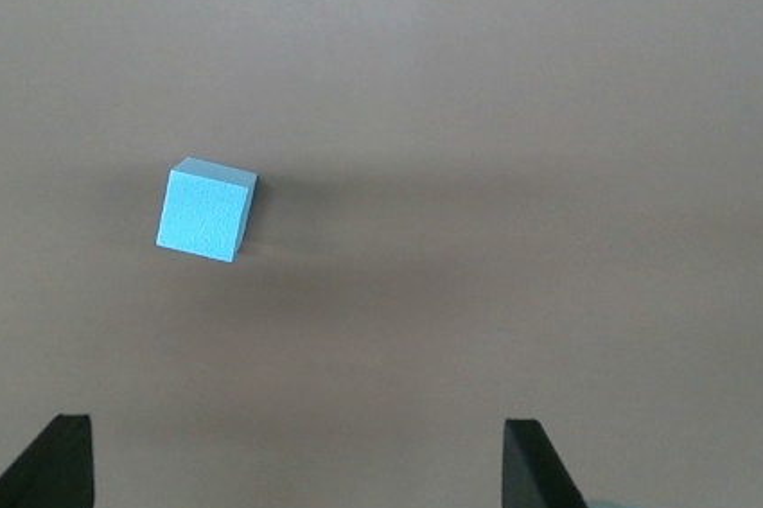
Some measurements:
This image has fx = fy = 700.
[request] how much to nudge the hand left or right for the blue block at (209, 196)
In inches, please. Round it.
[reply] 4 in to the left
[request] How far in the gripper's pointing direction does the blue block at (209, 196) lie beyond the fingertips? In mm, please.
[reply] roughly 363 mm
